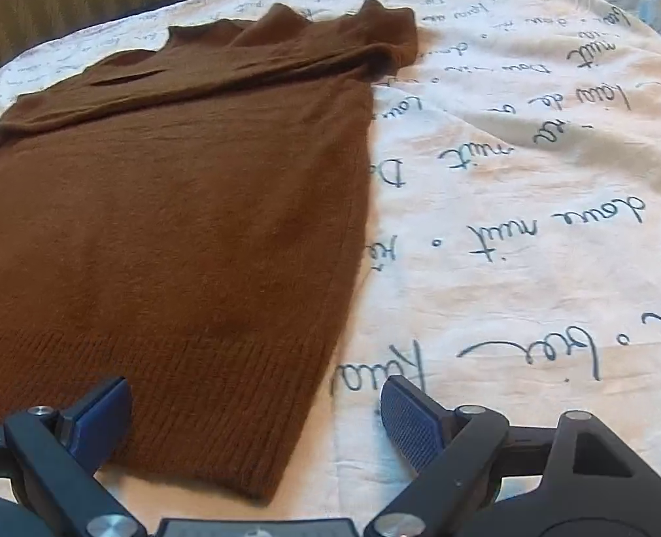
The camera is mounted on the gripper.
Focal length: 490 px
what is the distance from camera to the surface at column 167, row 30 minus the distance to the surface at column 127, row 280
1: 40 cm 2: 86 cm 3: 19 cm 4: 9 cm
1
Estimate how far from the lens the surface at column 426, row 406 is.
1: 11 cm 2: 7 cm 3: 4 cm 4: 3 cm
1
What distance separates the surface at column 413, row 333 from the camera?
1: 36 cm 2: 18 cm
2
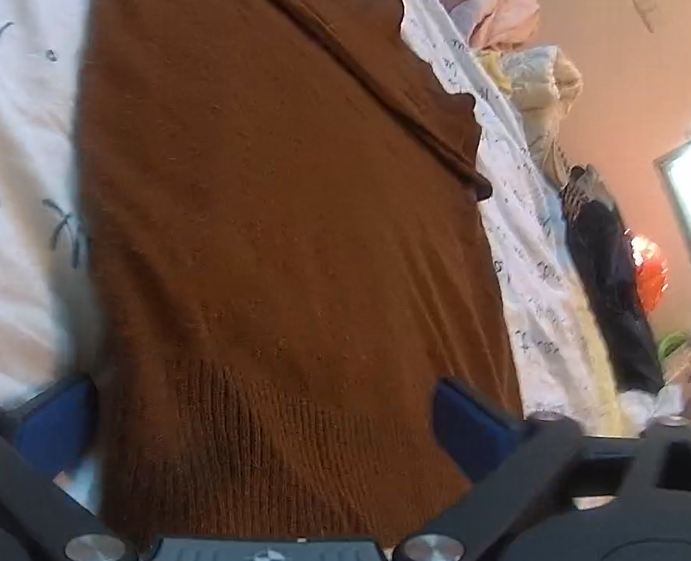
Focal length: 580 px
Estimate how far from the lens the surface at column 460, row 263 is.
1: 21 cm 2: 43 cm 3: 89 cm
2
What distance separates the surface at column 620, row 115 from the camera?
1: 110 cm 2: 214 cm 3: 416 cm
2
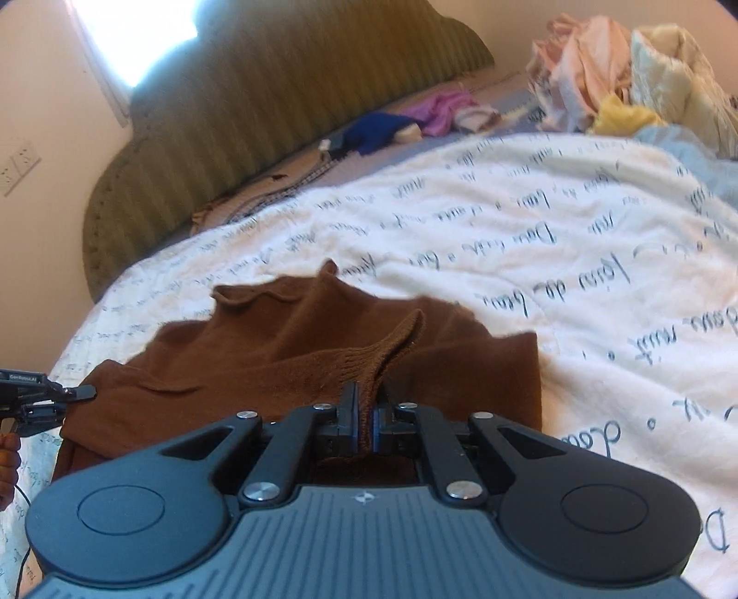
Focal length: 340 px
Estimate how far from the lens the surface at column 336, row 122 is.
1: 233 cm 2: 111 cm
2
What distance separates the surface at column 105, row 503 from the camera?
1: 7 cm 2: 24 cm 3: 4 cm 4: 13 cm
3
